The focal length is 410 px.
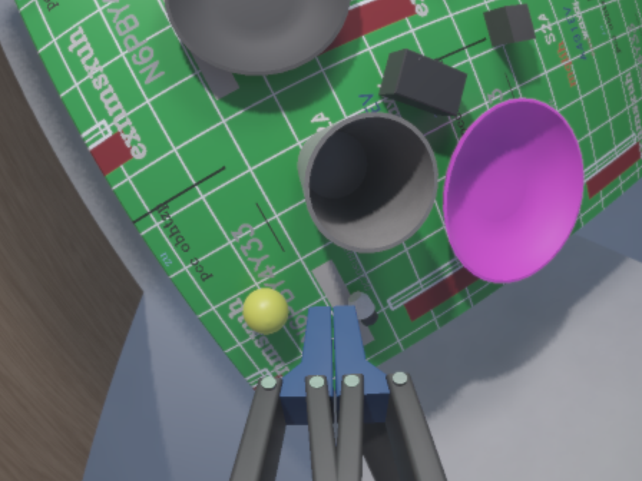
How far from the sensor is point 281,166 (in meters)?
0.333

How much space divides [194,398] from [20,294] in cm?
80.7

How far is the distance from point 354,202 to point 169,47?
0.197 meters

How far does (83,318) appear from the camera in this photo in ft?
2.336

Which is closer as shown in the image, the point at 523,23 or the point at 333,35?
the point at 333,35

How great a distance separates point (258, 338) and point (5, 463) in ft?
1.226

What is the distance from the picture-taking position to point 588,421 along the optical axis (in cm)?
48.9

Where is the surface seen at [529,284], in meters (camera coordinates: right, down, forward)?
(0.463, 0.098, 0.822)

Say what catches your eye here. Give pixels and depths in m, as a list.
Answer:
- ball (265,311): 0.328 m
- plug (364,308): 0.368 m
- cup (369,181): 0.340 m
- block (423,83): 0.302 m

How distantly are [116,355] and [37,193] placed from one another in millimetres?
396

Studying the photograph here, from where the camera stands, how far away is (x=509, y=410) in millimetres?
590

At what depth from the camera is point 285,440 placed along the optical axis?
4.485 feet

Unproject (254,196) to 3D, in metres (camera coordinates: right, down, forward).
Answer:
(-0.056, -0.036, 0.336)

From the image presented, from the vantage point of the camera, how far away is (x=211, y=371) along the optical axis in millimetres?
1210

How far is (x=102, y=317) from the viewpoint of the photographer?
78.8 cm

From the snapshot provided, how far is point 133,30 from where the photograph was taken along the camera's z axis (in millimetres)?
270
